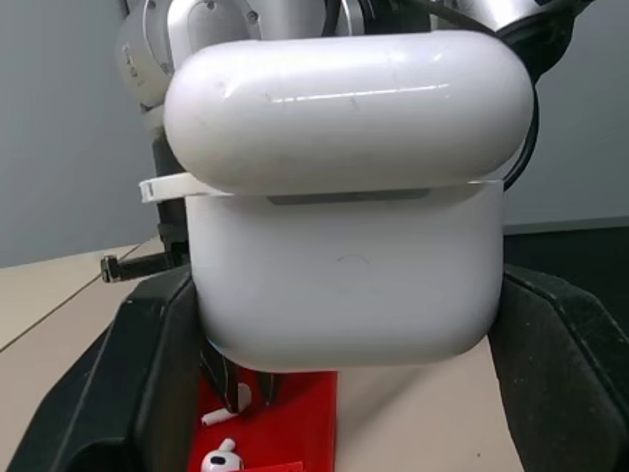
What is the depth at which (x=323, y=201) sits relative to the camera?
81mm

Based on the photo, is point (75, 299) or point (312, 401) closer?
point (312, 401)

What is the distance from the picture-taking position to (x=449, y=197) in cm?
8.2

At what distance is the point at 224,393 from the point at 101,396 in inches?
8.71

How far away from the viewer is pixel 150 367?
6.6cm

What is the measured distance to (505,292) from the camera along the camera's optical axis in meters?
0.091

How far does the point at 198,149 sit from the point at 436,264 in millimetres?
37

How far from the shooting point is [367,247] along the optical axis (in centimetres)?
8.2

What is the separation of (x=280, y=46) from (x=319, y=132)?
0.013 meters

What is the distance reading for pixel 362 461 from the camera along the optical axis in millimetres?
234

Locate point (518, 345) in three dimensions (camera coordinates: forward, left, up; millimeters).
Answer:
(86, -31, -17)

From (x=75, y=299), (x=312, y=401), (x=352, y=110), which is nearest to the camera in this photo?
(x=352, y=110)

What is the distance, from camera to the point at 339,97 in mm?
71

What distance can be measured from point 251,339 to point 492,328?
1.59 inches

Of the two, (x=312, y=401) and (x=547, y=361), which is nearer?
(x=547, y=361)

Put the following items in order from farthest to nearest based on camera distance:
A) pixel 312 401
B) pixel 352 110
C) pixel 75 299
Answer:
1. pixel 75 299
2. pixel 312 401
3. pixel 352 110

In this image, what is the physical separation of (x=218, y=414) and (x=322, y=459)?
2.55 inches

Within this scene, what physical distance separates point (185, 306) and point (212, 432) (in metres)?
0.201

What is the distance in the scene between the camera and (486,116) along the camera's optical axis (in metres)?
0.072

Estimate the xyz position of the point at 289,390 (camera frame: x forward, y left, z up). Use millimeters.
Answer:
(288, 13, -79)

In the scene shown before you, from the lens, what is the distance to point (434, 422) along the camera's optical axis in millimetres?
249

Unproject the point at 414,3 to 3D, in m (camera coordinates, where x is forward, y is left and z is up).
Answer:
(0.303, -0.052, 0.122)

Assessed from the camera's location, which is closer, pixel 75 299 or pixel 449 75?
pixel 449 75
